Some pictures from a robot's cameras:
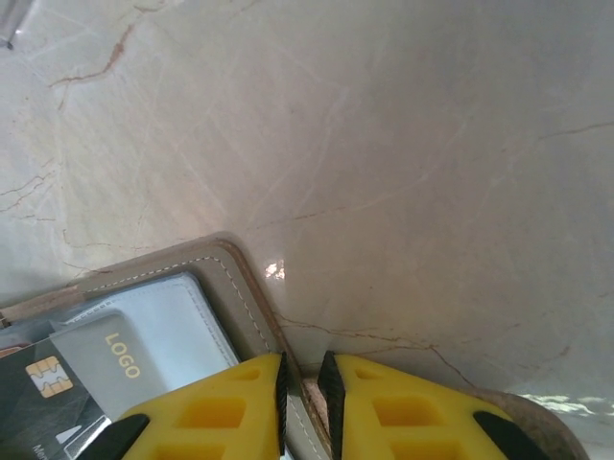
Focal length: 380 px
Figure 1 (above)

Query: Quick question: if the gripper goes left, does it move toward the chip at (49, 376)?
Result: yes
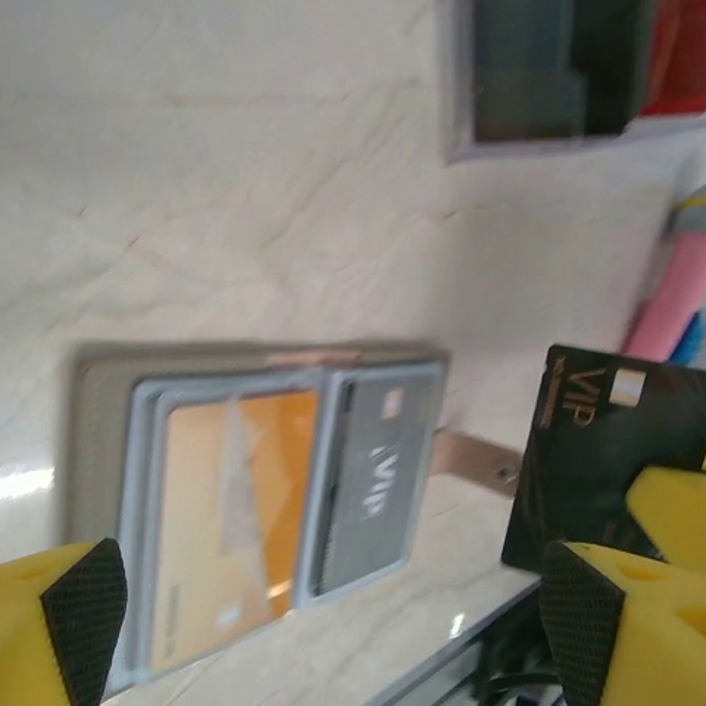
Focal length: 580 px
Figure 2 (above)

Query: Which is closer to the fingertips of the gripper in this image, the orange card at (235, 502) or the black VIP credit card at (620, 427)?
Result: the orange card
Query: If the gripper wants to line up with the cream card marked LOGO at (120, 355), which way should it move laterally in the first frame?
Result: left
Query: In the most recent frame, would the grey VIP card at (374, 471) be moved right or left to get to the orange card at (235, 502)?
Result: left
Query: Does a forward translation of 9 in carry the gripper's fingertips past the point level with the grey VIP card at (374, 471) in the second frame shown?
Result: yes
